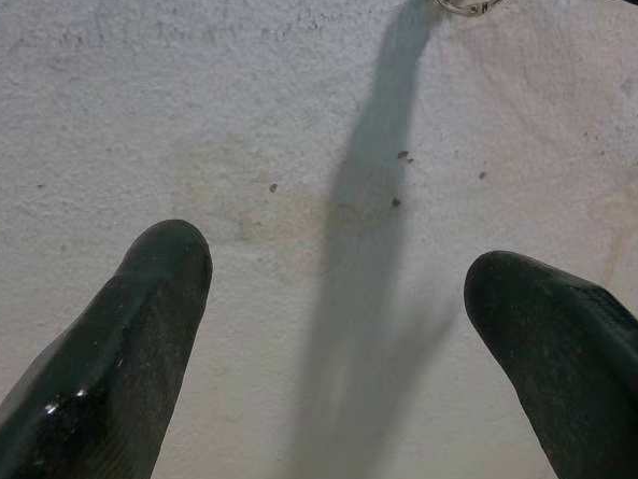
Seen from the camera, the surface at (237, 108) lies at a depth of 174 mm.
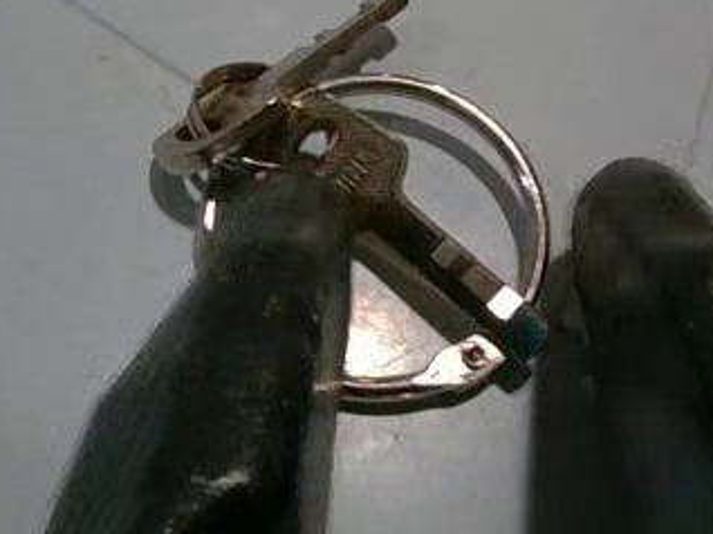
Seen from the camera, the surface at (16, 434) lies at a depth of 95 mm.
